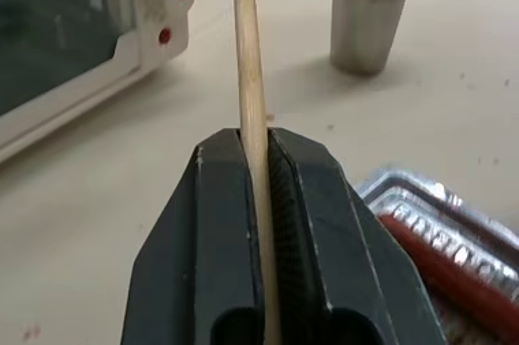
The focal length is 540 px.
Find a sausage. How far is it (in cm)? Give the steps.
Position in the image: (481, 300)
Edges: (453, 304), (473, 275)
Size in the image = √((473 − 453)² + (304 − 275)²) = 35 px
Real size ≈ 1.7 cm
Depth = focal length × real size ÷ size in the image = 540 × 1.7 ÷ 35 = 26.2 cm
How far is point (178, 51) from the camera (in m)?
0.42
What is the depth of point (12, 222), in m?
0.31
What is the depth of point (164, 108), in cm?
40.8
